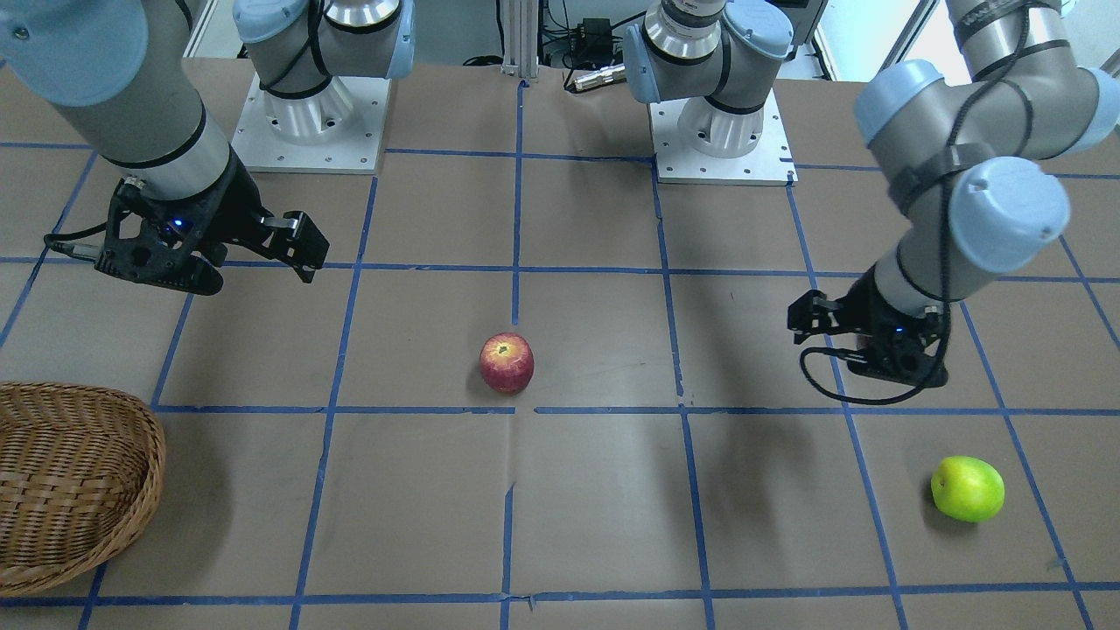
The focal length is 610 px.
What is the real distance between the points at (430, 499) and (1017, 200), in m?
0.68
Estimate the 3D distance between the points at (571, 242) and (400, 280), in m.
0.28
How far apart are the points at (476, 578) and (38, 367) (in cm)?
68.1
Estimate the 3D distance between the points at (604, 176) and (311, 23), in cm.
51.4
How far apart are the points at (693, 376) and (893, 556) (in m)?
0.34
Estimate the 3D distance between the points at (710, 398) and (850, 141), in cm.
62.5
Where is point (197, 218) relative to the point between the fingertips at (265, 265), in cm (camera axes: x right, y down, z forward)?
2.1, -2.3, -15.0
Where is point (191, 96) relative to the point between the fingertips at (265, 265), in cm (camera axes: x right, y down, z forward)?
5.3, -9.3, -21.1
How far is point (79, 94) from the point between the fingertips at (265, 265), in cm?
28.1
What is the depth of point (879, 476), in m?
0.83
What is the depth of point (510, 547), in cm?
76.4
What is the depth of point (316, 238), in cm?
55.2
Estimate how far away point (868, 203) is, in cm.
107.2
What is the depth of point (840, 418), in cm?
86.6
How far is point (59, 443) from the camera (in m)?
0.78
